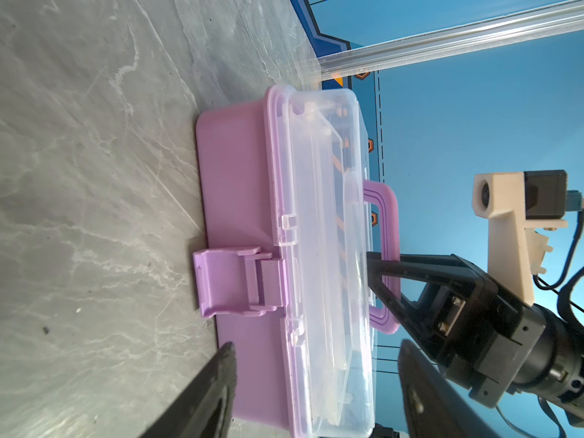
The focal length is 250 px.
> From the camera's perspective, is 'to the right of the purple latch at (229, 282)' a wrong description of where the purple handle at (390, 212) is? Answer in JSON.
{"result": "no"}
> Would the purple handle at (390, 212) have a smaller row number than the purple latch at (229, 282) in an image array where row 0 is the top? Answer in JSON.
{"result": "yes"}
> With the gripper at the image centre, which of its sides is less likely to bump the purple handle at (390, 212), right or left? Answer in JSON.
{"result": "left"}
